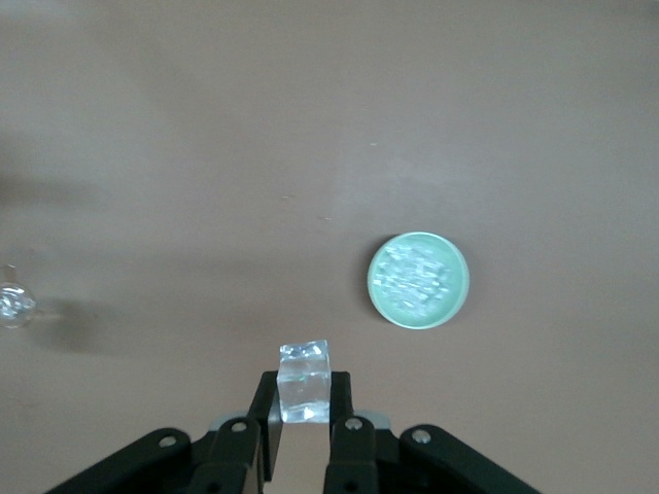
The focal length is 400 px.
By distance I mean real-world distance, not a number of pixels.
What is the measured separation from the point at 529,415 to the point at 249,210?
1.748 ft

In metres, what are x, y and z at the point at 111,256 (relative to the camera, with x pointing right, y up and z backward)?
(-0.330, -0.012, -0.594)

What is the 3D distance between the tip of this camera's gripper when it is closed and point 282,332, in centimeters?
44.9

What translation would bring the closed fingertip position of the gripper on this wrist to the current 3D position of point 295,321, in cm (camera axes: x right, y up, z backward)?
(-4.5, -5.0, -43.8)

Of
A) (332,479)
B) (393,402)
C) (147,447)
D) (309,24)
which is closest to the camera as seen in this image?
(332,479)

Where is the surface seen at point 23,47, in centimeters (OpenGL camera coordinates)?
(-44.6, 29.0, -57.2)

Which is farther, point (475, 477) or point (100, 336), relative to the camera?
point (100, 336)

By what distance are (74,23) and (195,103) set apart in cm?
20.6

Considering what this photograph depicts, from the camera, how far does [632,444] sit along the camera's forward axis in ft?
2.03

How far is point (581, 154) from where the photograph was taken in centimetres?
58.5

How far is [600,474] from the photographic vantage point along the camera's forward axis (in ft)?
2.04

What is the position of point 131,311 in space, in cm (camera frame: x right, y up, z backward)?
(-30.4, -9.5, -60.0)

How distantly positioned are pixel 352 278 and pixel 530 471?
418 mm

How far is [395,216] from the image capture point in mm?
591

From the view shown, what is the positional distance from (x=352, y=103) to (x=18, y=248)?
1.786 feet

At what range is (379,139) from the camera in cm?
58.3

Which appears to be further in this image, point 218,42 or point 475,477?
point 218,42

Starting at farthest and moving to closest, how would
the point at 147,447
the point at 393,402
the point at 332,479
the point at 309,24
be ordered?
the point at 393,402 > the point at 309,24 > the point at 147,447 > the point at 332,479

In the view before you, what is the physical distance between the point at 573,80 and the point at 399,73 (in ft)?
0.84

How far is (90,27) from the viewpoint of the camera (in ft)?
1.87

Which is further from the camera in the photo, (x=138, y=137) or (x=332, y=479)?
(x=138, y=137)

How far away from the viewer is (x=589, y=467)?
62.1 cm

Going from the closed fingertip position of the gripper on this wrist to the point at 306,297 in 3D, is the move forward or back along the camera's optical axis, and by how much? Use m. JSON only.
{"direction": "forward", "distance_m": 0.435}

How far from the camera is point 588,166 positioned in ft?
1.92

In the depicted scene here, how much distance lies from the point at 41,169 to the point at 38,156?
0.060 ft

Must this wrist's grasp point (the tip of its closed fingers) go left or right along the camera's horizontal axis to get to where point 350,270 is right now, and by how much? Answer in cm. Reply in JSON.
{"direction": "right", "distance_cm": 3.9}

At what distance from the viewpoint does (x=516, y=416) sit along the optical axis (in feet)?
2.01
